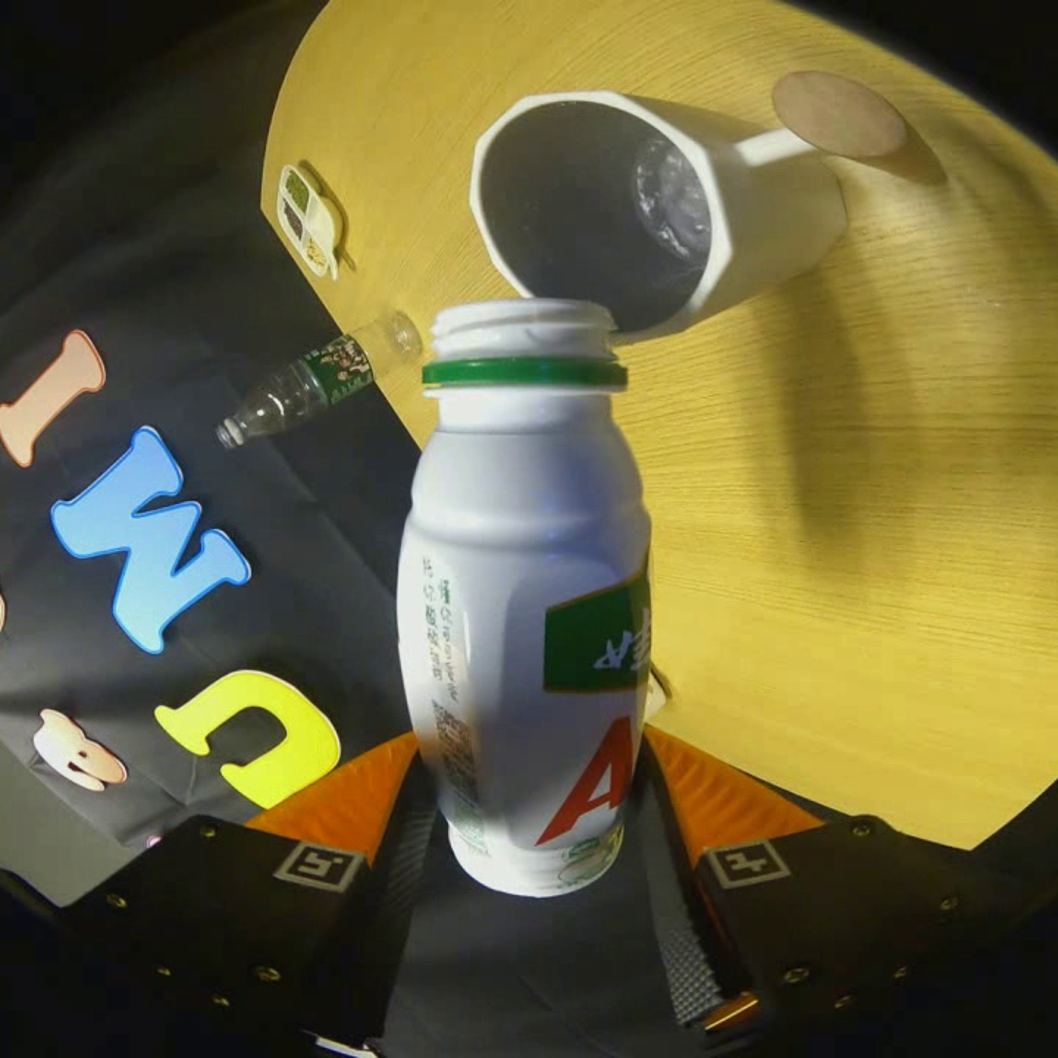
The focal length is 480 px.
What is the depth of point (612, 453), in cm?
8.9
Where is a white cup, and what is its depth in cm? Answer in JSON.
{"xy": [637, 215], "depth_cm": 15.2}
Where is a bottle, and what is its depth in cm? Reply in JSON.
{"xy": [525, 604], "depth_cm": 8.3}
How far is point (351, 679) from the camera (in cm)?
74.1
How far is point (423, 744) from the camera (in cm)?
11.0
